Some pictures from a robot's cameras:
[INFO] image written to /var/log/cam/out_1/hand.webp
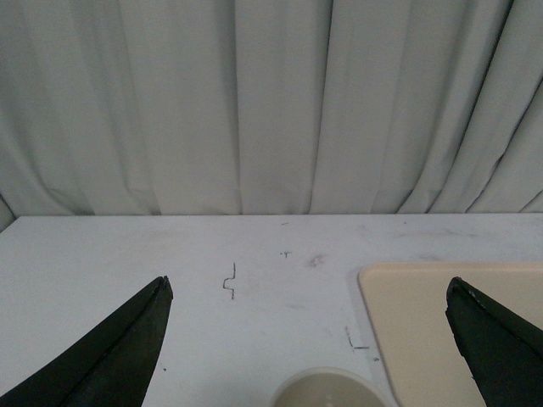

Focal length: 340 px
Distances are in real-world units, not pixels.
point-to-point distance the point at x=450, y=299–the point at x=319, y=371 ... 18.4 cm
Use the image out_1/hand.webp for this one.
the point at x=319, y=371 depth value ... 25.4 cm
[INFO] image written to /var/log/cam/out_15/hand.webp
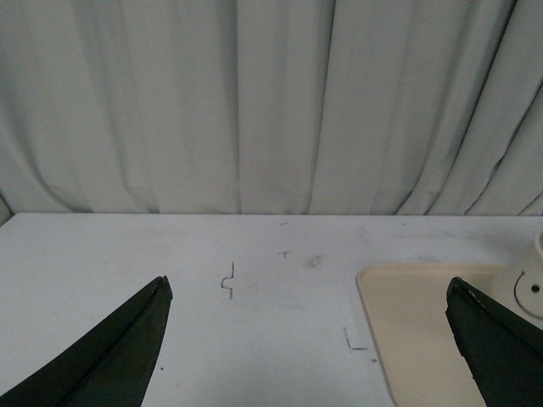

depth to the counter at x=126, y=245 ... 52.7 cm
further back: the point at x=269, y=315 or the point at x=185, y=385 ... The point at x=269, y=315
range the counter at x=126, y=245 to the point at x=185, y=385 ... 26.9 cm
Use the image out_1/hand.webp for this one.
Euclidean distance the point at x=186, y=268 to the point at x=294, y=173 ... 22.0 cm
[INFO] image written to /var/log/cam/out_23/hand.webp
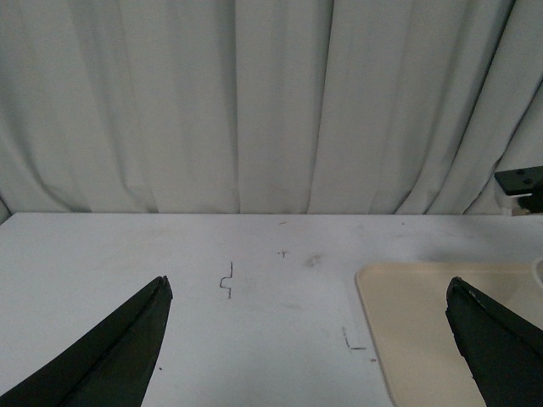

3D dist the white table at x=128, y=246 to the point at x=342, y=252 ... 33.0 cm
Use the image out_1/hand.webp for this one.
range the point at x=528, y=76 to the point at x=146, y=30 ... 50.2 cm
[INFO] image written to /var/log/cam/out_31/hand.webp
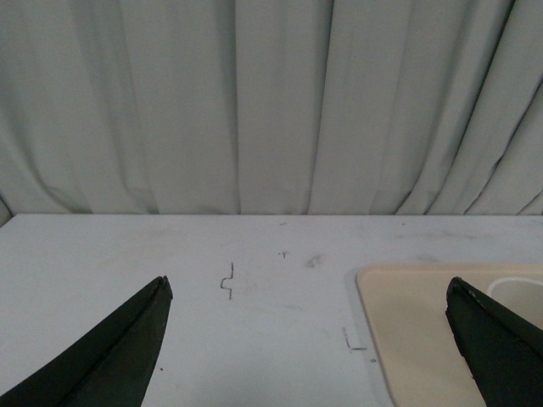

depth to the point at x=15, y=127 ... 49.8 cm
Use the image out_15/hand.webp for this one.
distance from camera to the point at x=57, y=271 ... 47.2 cm
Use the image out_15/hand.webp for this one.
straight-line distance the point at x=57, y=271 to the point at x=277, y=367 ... 33.9 cm
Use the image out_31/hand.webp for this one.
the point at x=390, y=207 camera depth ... 59.9 cm
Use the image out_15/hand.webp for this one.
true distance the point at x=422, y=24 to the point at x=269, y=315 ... 41.0 cm
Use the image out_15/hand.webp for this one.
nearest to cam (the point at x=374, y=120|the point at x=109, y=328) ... The point at x=109, y=328
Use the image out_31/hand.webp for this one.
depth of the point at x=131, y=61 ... 42.9 cm
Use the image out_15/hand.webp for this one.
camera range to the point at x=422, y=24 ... 42.2 cm
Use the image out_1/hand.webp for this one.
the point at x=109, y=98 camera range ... 47.0 cm
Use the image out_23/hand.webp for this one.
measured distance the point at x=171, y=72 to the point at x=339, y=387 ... 41.9 cm
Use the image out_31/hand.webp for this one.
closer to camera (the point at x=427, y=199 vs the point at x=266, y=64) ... The point at x=266, y=64
